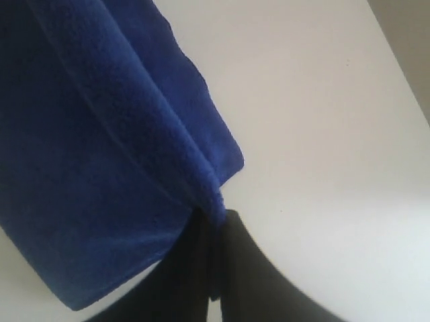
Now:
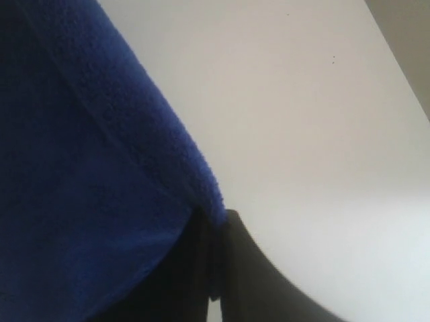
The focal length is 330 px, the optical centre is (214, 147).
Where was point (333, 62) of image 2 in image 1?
[346, 65]
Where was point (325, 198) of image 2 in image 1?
[337, 171]
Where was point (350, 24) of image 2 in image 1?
[360, 35]
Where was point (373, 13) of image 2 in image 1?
[380, 27]
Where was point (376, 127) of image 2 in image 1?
[379, 119]
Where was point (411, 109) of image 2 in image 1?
[409, 107]
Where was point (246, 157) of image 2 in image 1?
[277, 133]
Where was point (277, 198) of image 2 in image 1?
[299, 167]
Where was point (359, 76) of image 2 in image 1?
[366, 77]
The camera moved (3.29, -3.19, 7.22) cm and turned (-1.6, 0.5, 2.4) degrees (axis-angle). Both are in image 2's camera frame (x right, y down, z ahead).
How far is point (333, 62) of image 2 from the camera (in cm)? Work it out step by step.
Same point in image 1: (346, 65)
Lens distortion: small
Corrected for the turn = (346, 65) rotated by (1.6, -0.5, -2.4) degrees = (340, 50)
Parallax in y = 50 - 62 = -12 px
Pixels from centre = 50 - 147 = -97 px
Depth = (focal length * move down - pixels from centre * move ahead) / parallax = (330 * (-3.19) - (-97) * 7.22) / (-12) = (-1052.7 - (-700.34)) / (-12) = -352.36 / (-12) = 29.4 cm
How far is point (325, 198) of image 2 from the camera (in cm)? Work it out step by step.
Same point in image 1: (337, 171)
Lens distortion: small
Corrected for the turn = (337, 171) rotated by (1.6, -0.5, -2.4) degrees = (334, 157)
Parallax in y = 157 - 198 = -41 px
Pixels from centre = 157 - 147 = 10 px
Depth = (focal length * move down - pixels from centre * move ahead) / parallax = (330 * (-3.19) - 10 * 7.22) / (-41) = (-1052.7 - 72.2) / (-41) = -1124.9 / (-41) = 27.4 cm
